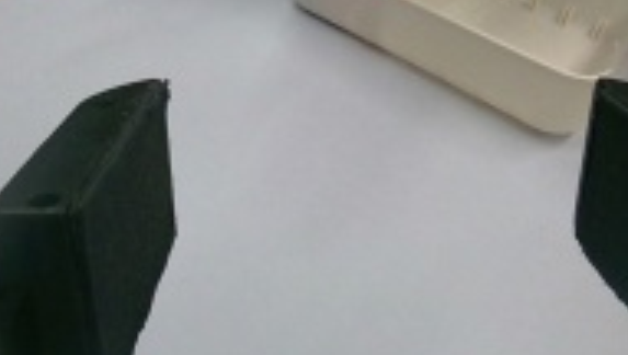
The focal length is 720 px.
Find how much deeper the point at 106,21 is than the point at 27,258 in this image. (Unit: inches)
15.2 inches
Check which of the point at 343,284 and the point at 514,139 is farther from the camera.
the point at 514,139
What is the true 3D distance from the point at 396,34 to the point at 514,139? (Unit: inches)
3.8 inches
